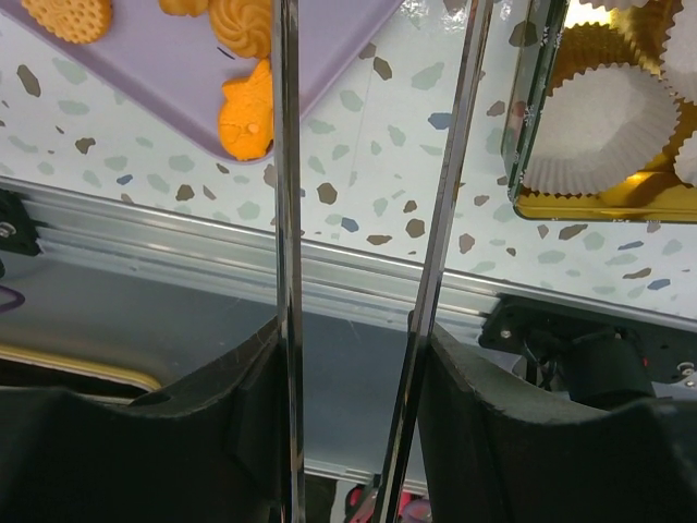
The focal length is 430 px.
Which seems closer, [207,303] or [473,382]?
[473,382]

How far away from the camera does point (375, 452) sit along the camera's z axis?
0.650 meters

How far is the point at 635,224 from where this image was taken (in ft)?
0.964

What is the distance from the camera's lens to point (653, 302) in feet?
1.140

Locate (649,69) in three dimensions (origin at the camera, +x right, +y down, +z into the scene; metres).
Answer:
(0.136, -0.092, 0.196)

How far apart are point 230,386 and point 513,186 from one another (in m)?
0.192

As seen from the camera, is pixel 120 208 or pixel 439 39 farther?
pixel 120 208

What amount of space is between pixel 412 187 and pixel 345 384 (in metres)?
0.285

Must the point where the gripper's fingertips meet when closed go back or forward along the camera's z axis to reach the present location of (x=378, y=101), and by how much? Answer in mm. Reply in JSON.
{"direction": "forward", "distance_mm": 103}

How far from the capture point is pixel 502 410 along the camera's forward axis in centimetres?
6.3

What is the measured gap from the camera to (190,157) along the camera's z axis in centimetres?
29.9

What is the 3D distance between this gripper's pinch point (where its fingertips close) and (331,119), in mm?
159

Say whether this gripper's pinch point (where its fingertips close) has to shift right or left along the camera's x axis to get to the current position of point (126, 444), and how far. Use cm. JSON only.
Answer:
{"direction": "left", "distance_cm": 2.2}

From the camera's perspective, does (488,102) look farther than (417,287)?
No

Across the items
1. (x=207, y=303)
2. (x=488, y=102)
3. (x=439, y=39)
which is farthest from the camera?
(x=207, y=303)

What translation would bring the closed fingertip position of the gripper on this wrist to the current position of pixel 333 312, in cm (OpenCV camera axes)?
(-2.1, 2.3, 25.3)

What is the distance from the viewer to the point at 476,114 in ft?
0.821

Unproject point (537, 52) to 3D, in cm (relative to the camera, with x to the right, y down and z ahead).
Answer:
(7.8, -9.3, 18.4)

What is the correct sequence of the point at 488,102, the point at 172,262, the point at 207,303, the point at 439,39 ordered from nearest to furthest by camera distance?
the point at 439,39 < the point at 488,102 < the point at 172,262 < the point at 207,303

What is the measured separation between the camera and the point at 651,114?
0.208 metres

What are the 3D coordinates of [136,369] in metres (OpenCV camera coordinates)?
(-0.281, 0.129, 0.541)

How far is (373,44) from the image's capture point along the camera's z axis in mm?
229

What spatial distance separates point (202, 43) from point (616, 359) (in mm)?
378

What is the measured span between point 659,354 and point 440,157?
0.940 feet

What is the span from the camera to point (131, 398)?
0.544 m

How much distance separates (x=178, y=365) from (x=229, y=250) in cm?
23.6

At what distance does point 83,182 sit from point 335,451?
1.690 ft
